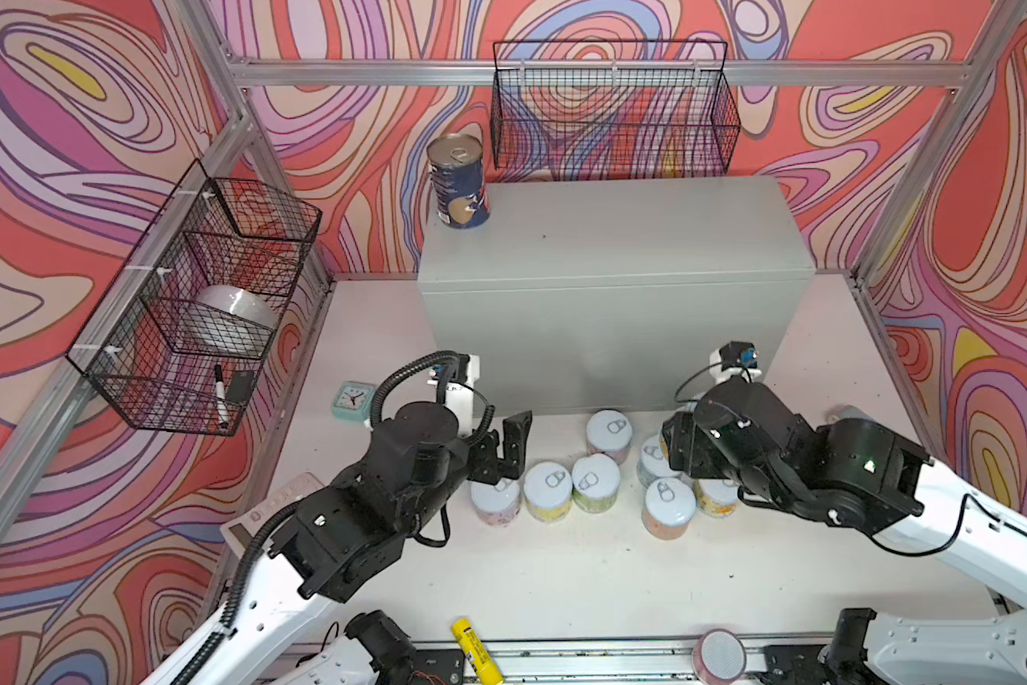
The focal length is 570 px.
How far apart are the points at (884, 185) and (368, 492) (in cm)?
110.4
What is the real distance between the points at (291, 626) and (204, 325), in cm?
44.5
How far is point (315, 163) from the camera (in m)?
1.055
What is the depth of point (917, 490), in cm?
43.7
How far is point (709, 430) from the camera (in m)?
0.497
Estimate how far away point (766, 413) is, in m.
0.479
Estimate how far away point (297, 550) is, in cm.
45.9
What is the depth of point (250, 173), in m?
1.010
